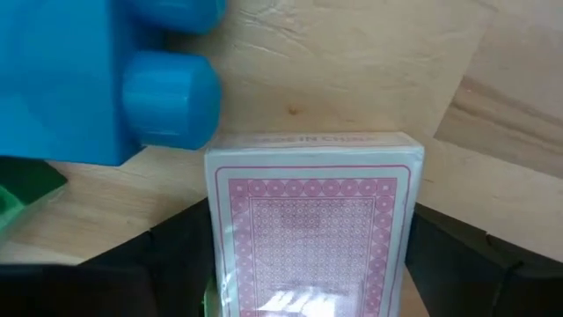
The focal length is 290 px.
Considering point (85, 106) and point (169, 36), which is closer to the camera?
point (85, 106)

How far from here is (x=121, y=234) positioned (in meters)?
0.111

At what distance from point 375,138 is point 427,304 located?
52 mm

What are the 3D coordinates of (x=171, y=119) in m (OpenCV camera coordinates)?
(-0.026, -0.010, 0.068)

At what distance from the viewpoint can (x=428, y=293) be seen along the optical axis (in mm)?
84

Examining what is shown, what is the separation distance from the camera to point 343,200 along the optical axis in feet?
0.285

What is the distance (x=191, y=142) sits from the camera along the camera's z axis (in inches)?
2.85

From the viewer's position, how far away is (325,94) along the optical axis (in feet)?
0.312

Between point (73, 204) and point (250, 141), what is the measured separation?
0.074 meters

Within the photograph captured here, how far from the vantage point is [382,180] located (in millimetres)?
85

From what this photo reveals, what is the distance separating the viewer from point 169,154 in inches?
3.96

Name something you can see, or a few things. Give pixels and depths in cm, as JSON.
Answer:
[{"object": "large blue brick", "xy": [97, 79], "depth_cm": 6.3}, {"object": "green brick", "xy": [21, 198], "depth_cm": 8.8}]

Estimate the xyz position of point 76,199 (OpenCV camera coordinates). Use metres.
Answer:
(-0.076, 0.014, 0.106)

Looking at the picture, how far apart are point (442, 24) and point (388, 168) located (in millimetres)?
49

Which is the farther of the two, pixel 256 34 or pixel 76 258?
pixel 76 258

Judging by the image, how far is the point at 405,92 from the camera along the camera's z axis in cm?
9.5

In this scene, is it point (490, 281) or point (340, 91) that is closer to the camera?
point (490, 281)

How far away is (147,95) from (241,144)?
0.030 metres
